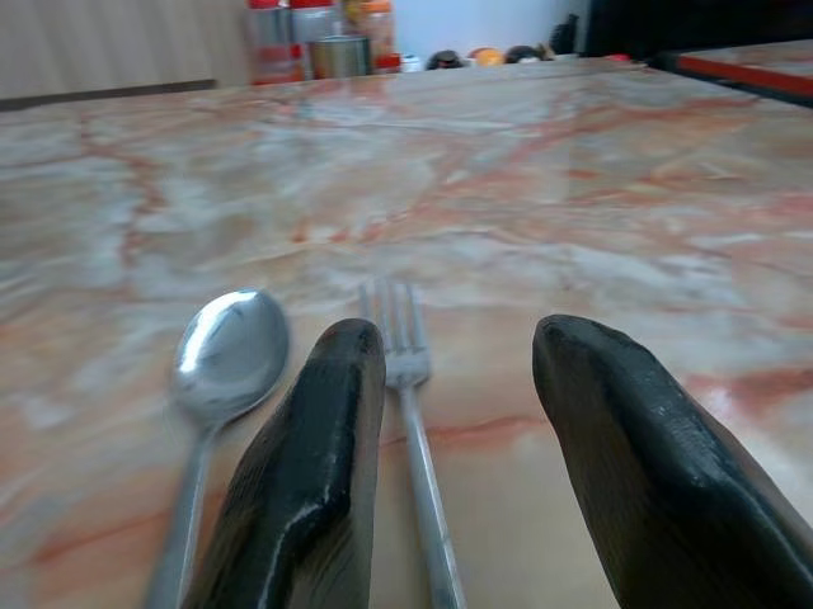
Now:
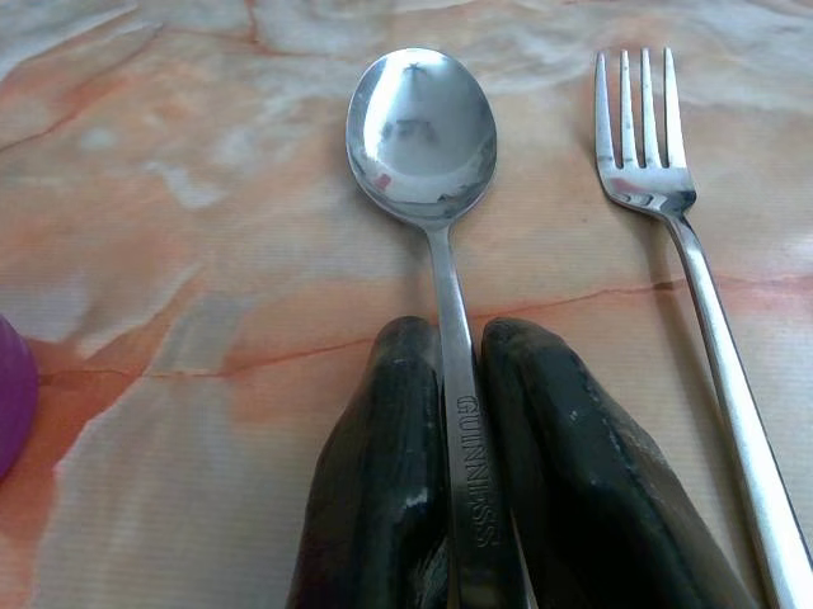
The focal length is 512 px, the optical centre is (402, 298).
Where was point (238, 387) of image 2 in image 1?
[44, 572]
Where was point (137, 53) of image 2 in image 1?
[24, 310]
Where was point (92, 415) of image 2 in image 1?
out of view
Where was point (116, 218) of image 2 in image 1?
out of view
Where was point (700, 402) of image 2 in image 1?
[413, 521]
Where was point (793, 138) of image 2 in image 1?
[504, 325]
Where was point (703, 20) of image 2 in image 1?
[457, 251]
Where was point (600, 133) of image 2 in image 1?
hidden
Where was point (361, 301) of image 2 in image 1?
[167, 483]
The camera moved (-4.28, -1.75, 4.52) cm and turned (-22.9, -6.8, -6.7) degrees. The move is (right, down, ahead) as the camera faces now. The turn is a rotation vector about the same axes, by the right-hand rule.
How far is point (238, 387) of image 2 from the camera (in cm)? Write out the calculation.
Same point in image 1: (44, 572)
Lens distortion: small
Corrected for the turn = (44, 572) rotated by (22.9, 6.8, 6.7) degrees = (144, 304)
Shift in x = 144 - 238 = -94 px
Pixels from centre = 144 - 402 = -258 px
Depth = (focal length × move right - pixels from centre × move ahead) / shift = (512 × (-4.28) - (-258) × 4.52) / (-94) = (-2191.36 - (-1166.16)) / (-94) = -1025.2 / (-94) = 10.9 cm
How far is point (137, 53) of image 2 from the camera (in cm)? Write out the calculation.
Same point in image 1: (24, 310)
Lens distortion: small
Corrected for the turn = (24, 310) rotated by (22.9, 6.8, 6.7) degrees = (96, 61)
Shift in x = 96 - 137 = -41 px
Pixels from centre = 96 - 402 = -306 px
Depth = (focal length × move right - pixels from centre × move ahead) / shift = (512 × (-4.28) - (-306) × 4.52) / (-41) = (-2191.36 - (-1383.12)) / (-41) = -808.24 / (-41) = 19.7 cm
